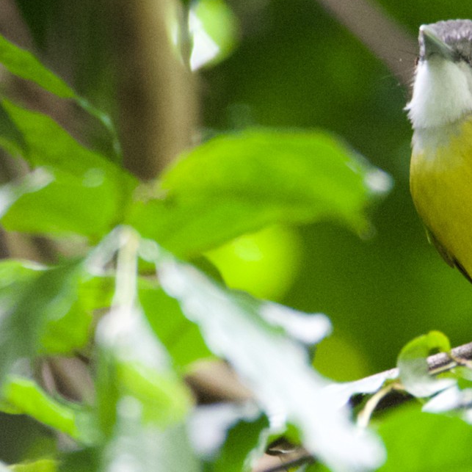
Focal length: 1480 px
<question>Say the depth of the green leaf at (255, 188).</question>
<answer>~47.1 centimeters</answer>
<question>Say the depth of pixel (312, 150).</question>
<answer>~47.0 centimeters</answer>
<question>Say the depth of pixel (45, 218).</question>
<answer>~48.2 centimeters</answer>
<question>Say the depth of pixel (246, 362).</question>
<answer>~44.4 centimeters</answer>
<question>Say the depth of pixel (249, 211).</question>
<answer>~48.1 centimeters</answer>
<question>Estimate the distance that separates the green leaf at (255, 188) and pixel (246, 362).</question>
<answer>~5.9 centimeters</answer>
